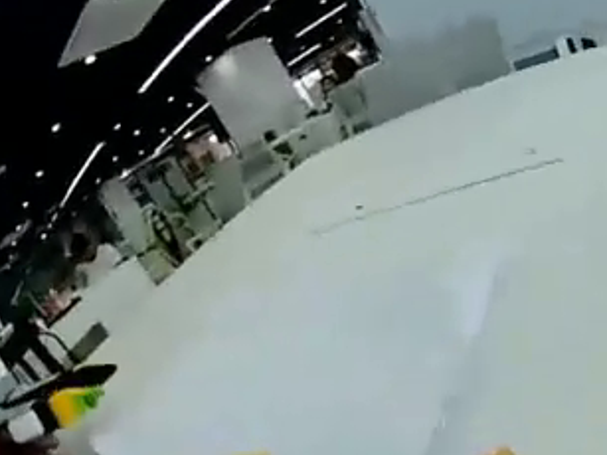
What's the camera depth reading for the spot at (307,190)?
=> 760mm.
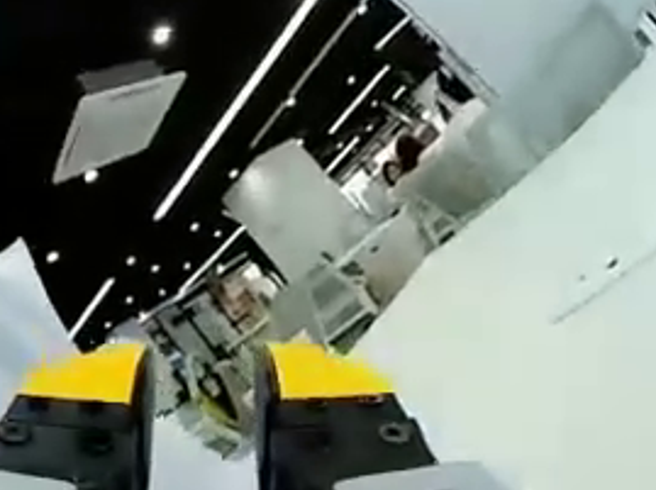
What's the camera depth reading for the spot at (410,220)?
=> 3782mm.
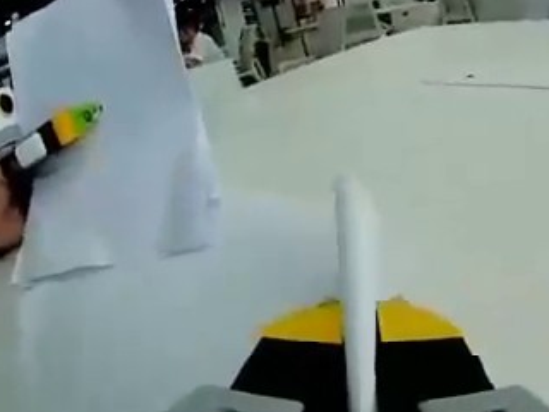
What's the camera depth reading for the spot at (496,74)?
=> 356mm.
